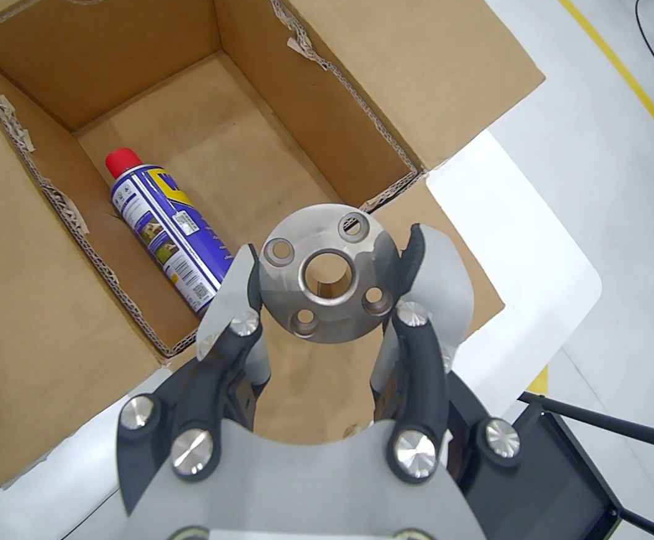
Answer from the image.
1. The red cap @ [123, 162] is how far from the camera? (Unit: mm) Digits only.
287
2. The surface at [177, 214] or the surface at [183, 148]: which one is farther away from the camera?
surface at [183, 148]
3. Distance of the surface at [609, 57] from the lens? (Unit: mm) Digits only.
1472
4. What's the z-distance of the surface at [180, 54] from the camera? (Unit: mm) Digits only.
332
